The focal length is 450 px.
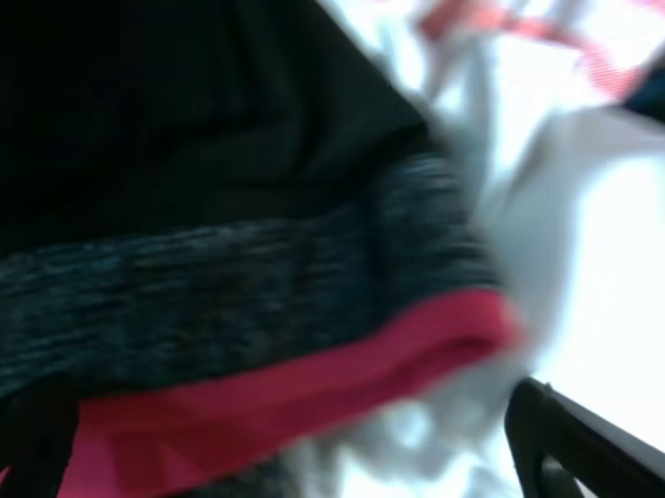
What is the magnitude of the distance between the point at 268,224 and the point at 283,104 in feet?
0.126

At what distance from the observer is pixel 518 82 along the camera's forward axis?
0.128 metres

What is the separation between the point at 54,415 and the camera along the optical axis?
0.083 meters

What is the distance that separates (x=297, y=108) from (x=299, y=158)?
16 millimetres

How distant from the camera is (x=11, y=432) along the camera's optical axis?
0.070 meters

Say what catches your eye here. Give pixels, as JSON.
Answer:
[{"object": "grey waistband", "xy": [227, 299]}]

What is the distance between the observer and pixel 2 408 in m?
0.069

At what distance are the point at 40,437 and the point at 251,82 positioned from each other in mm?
112

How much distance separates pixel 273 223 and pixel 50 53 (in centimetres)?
9.4

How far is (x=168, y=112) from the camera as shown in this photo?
141 millimetres

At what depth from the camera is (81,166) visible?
13.9cm

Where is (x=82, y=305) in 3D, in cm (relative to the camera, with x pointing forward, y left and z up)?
(12.4, 7.2, -1.6)

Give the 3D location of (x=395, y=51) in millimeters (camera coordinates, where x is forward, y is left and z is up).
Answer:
(146, -20, 63)

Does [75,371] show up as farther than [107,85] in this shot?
No

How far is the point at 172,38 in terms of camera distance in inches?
5.57

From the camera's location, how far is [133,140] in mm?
140

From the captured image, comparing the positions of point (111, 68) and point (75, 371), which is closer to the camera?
point (75, 371)

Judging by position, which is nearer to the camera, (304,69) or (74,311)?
(74,311)
